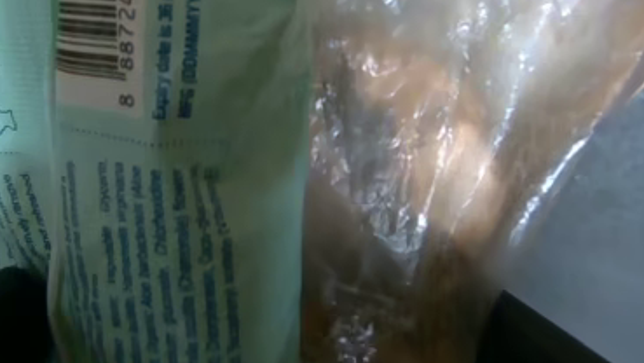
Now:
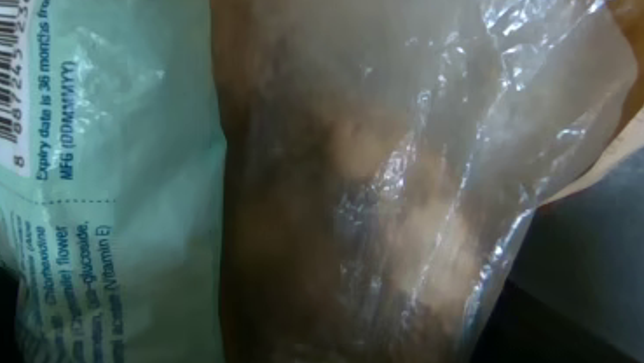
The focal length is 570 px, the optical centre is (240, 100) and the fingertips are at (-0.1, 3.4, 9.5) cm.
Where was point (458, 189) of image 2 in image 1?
[502, 121]
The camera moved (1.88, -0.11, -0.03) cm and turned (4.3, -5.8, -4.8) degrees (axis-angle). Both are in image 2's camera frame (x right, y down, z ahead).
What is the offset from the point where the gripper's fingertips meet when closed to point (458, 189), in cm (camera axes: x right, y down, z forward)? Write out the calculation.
Same point in image 1: (502, 121)
Lens distortion: small
Corrected for the turn = (502, 121) rotated by (-4.3, 5.8, 4.8) degrees = (573, 192)
Parallax in x = 573 - 458 = 115 px
Pixels from centre = 573 - 240 = 333 px
Depth = (focal length · move right - pixels from centre · move ahead) / parallax = (570 · 1.88 - 333 · (-0.03)) / 115 = (1071.6 - (-9.99)) / 115 = 1081.59 / 115 = 9.4 cm
Right of the camera = (x - centre x) · depth / focal length = (458 - 240) · 9.4 / 570 = 3.6 cm
Down from the camera = (y - centre y) · depth / focal length = (189 - 100) · 9.4 / 570 = 1.5 cm
Offset = (right, down, depth) - fingertips = (3.6, 1.5, 9.4) - (-0.1, 3.4, 9.5) = (3.7, -1.9, -0.1) cm
Between the fingers? no
